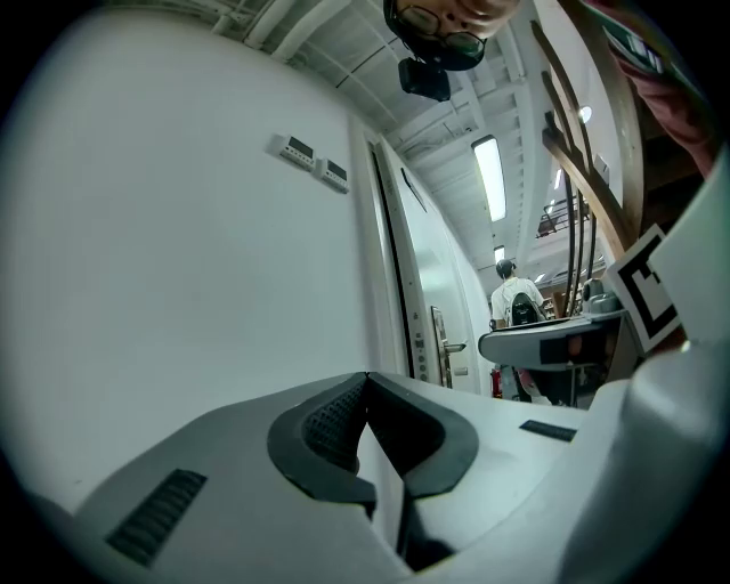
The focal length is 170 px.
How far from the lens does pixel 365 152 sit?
55.2cm

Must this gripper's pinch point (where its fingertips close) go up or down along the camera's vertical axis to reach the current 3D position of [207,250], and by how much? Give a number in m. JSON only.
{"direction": "up", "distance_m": 0.102}

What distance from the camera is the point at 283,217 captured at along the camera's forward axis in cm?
26.4

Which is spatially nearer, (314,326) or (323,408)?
(323,408)

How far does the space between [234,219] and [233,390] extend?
22.2cm

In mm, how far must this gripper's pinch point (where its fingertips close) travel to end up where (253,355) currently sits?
162

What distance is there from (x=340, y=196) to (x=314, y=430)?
46.3 centimetres

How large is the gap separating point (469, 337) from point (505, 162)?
6.830ft

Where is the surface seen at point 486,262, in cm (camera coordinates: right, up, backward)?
(344.3, 76.6, -426.6)

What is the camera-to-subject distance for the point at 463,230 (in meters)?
2.800

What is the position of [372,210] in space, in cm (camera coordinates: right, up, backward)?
(2.0, 22.7, -46.4)

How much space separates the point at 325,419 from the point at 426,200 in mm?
1362

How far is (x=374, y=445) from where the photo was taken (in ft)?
0.871

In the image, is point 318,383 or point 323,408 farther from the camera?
point 318,383

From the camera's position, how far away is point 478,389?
1027mm

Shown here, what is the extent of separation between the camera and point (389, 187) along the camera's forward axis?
2.048ft

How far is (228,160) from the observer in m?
0.197

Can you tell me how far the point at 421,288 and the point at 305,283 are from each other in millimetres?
320

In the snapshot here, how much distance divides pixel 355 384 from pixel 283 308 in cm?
17.9

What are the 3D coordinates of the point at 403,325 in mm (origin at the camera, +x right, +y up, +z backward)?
(111, -106, -491)

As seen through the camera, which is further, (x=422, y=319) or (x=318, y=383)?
(x=422, y=319)

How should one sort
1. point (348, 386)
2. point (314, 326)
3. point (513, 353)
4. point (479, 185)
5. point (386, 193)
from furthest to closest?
1. point (479, 185)
2. point (386, 193)
3. point (314, 326)
4. point (513, 353)
5. point (348, 386)

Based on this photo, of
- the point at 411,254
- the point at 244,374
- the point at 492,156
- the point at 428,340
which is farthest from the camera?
the point at 492,156

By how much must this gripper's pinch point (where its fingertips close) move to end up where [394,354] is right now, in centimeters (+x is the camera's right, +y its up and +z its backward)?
(5.3, -8.5, -24.2)

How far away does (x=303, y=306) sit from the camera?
25.5 cm

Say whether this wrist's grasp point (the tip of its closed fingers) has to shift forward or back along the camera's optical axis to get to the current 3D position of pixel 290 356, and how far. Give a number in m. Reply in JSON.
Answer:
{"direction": "forward", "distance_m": 0.106}

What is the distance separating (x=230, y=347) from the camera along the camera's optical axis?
16.2 cm
